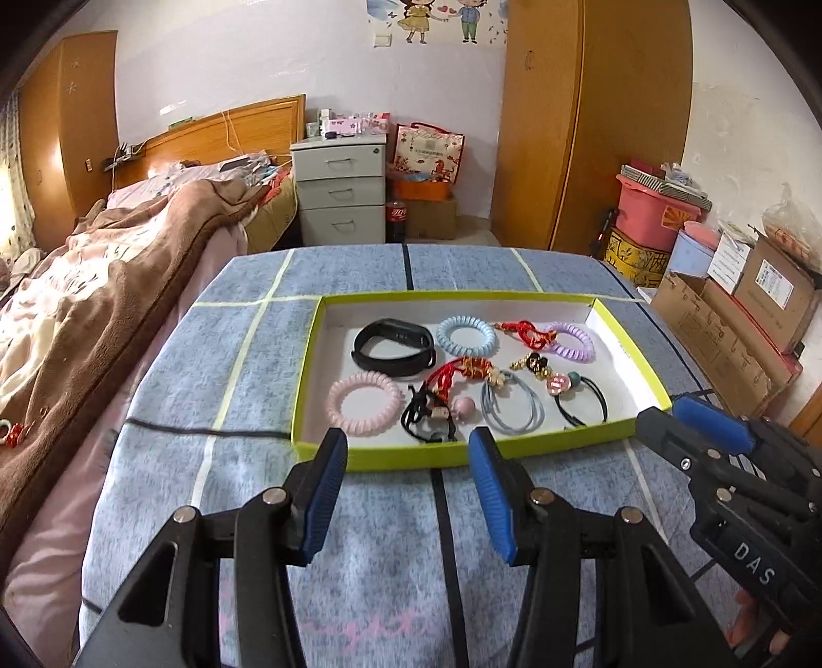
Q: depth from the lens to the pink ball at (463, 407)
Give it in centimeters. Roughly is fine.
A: approx. 21 cm
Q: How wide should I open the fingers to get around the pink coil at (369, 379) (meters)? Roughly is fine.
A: approx. 0.05 m
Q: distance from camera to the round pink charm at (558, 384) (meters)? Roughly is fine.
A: approx. 0.23 m
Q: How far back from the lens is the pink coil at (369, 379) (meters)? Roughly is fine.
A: approx. 0.23 m
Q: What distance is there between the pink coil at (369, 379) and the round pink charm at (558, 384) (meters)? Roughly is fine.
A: approx. 0.15 m
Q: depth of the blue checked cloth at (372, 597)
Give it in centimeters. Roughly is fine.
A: approx. 13 cm
